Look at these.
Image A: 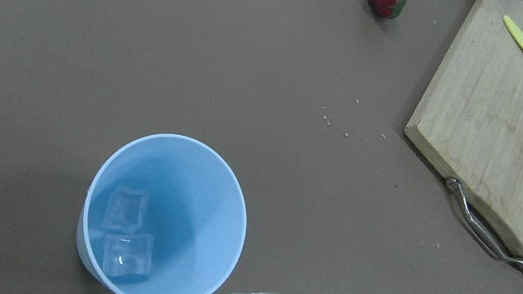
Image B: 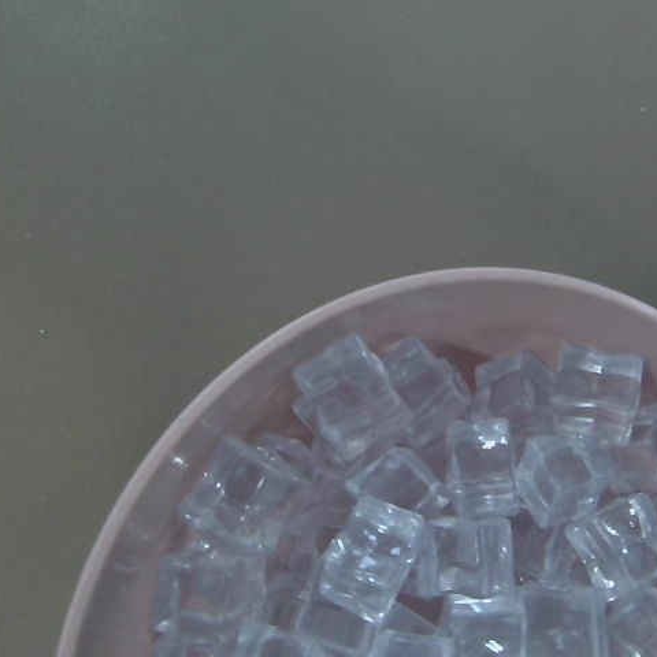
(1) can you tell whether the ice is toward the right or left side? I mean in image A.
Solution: Left.
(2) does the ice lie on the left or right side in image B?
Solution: Right.
